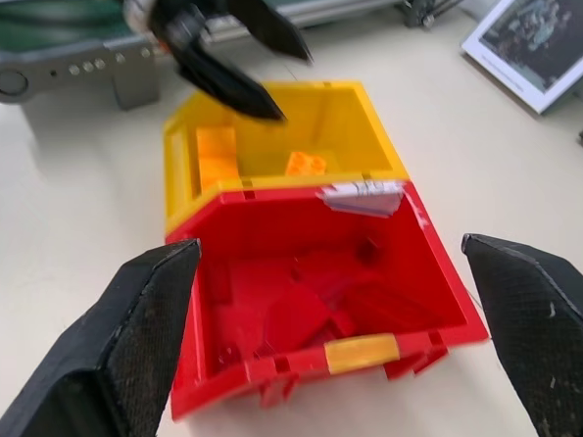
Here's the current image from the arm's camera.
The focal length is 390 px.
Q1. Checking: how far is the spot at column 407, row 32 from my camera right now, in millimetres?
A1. I'd say 601 millimetres.

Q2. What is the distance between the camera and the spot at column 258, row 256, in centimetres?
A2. That's 29.3 centimetres.

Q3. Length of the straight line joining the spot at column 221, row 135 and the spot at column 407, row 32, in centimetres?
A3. Looks like 43.7 centimetres.

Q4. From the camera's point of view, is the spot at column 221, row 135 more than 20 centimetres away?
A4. yes

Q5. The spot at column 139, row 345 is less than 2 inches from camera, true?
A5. no

